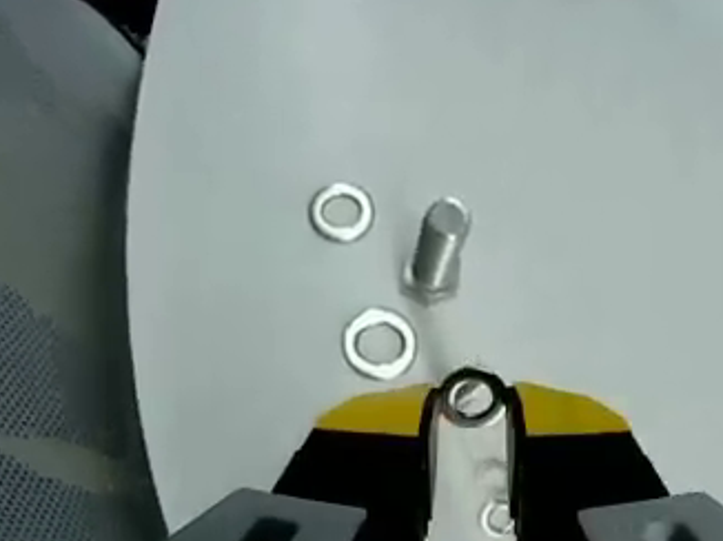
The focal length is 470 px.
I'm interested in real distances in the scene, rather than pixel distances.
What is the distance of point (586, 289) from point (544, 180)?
0.075 metres

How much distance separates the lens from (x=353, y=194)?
0.869ft

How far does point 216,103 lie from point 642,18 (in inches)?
15.61

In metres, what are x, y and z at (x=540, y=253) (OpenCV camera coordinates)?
(0.100, -0.008, 0.252)

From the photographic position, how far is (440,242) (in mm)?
188

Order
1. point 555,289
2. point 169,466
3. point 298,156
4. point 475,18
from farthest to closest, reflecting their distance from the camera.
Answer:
point 475,18, point 298,156, point 555,289, point 169,466

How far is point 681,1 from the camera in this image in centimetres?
37.0

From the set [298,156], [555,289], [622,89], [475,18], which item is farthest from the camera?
[475,18]

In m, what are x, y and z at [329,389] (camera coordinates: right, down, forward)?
(-0.017, 0.058, 0.225)

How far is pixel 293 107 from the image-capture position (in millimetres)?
294

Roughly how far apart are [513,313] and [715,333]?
13.5 centimetres

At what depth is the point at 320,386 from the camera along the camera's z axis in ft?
0.741

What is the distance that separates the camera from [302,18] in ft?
1.088

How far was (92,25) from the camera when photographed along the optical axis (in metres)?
0.281

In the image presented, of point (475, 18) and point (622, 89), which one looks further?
point (475, 18)

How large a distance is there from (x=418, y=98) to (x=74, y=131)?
0.786ft

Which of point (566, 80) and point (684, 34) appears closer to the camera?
point (566, 80)

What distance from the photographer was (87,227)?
26.5 centimetres

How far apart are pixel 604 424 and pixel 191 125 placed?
0.290 metres

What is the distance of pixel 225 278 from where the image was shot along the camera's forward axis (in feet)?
0.812

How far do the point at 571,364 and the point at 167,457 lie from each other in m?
0.211

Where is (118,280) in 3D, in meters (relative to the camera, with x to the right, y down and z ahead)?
(-0.155, 0.013, 0.272)

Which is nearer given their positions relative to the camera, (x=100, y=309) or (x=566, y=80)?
(x=100, y=309)
